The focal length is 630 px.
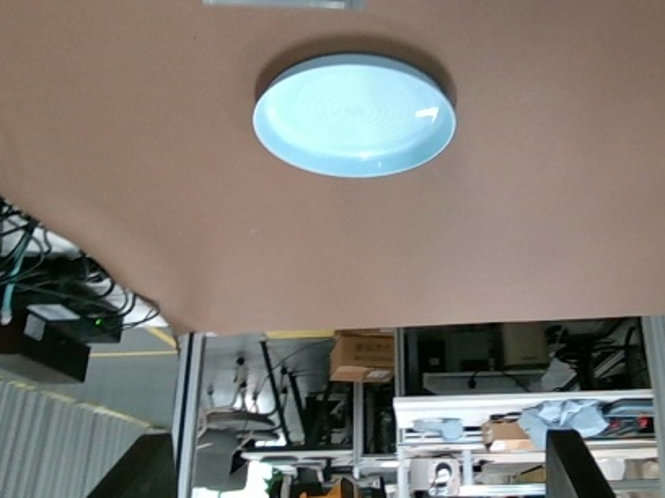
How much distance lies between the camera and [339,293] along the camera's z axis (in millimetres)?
1082

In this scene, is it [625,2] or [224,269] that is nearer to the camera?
[625,2]

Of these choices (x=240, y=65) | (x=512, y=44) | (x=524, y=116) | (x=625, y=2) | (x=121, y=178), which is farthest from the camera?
(x=121, y=178)

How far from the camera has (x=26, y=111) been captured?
0.612 meters

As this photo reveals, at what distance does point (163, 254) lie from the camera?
3.057 ft

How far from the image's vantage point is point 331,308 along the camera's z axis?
45.25 inches

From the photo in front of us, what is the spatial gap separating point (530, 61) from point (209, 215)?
45.1 centimetres

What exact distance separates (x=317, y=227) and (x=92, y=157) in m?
0.282

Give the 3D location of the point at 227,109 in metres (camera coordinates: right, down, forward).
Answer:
(-0.097, -0.131, 0.598)

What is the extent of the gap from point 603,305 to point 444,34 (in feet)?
2.629

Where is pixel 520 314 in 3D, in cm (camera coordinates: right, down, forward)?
(35.9, 12.6, 117.9)

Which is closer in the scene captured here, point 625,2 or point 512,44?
point 625,2

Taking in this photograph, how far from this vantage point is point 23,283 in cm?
98.8

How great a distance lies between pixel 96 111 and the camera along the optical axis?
23.95 inches

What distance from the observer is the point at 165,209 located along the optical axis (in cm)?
79.6

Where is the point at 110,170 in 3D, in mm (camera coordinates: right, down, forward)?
(-240, -87, 710)

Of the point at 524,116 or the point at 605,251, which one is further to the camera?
the point at 605,251

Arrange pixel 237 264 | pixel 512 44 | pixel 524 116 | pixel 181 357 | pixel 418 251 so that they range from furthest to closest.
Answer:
pixel 181 357 → pixel 237 264 → pixel 418 251 → pixel 524 116 → pixel 512 44

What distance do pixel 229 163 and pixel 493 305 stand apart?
62.5cm

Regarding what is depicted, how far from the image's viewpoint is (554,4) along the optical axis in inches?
17.79

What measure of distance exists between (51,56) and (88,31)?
0.051 meters

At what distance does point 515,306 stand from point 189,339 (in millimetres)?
685

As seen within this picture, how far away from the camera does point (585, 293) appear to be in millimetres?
1065
